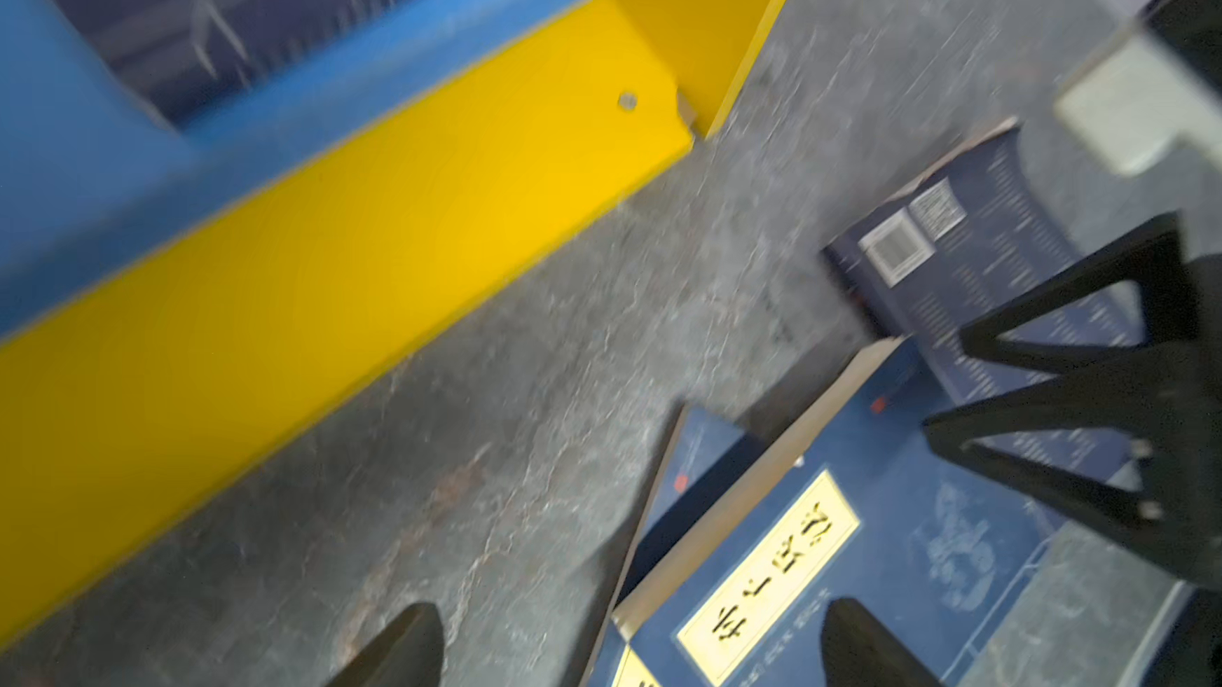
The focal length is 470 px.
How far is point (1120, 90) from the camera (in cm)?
11.8
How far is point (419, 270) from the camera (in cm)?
21.9
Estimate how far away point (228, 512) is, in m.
0.200
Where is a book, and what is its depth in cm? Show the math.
Location: (850, 516)
Opposite edges: (738, 480), (953, 686)
Apparent size = sqrt((953 - 738)**2 + (686 - 480)**2) = 298 px
Real size ~ 13.1 cm
Depth = focal length * real size / apparent size = 470 * 13.1 / 298 = 20.7 cm
